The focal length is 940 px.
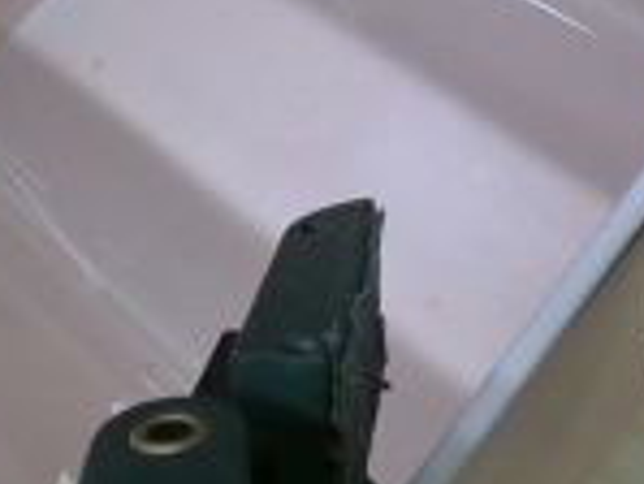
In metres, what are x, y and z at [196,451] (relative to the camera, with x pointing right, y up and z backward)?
(-0.009, -0.015, -0.069)

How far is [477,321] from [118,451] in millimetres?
155

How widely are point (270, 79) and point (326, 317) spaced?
0.603 ft

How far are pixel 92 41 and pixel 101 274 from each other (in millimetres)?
71

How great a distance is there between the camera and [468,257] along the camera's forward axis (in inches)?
8.71

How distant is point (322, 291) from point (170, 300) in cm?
16.5

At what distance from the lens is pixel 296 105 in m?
0.249

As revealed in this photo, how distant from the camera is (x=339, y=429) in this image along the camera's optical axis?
0.241 ft

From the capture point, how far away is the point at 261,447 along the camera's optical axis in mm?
74

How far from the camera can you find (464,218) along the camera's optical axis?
224 mm

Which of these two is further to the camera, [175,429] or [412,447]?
[412,447]

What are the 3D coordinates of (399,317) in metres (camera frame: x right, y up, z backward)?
(0.019, -0.018, -0.222)

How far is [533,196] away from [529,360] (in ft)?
0.515

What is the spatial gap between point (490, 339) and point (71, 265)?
0.112 metres

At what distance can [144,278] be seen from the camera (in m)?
0.247

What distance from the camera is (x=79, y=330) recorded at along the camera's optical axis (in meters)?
0.247

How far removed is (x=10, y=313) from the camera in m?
0.253

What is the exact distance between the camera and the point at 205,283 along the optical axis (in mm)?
241

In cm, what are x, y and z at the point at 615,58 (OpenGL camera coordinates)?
(7.3, 4.6, -22.5)
